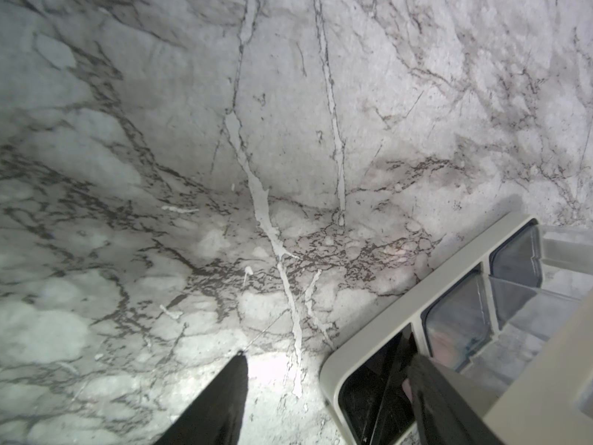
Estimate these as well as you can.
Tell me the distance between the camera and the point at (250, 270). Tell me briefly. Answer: Estimated at 133 mm.
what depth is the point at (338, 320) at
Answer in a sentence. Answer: I'd say 155 mm.
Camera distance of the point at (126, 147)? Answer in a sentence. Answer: I'd estimate 110 mm.
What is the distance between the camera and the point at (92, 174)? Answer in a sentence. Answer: It's about 107 mm away.
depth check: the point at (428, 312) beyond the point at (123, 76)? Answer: yes
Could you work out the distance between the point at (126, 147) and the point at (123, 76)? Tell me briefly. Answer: 25 mm
